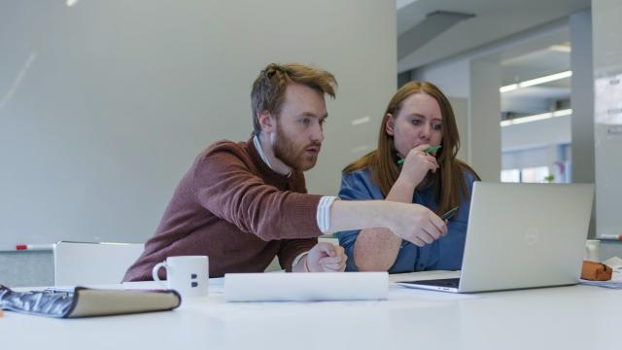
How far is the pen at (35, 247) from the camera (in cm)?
294.5
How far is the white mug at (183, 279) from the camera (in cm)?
145.2
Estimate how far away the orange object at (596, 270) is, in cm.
183.2
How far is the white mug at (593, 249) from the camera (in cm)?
234.4
